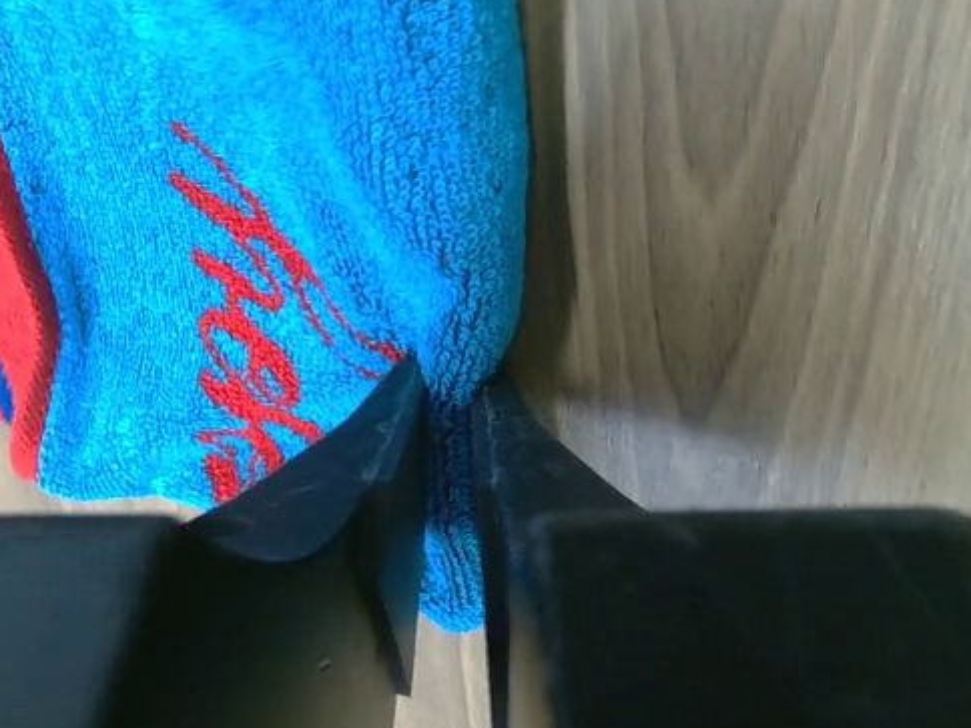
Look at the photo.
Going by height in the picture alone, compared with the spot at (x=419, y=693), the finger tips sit higher.
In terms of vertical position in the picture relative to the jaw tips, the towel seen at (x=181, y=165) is further up.
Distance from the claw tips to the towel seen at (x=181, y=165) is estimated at 2.6 in.
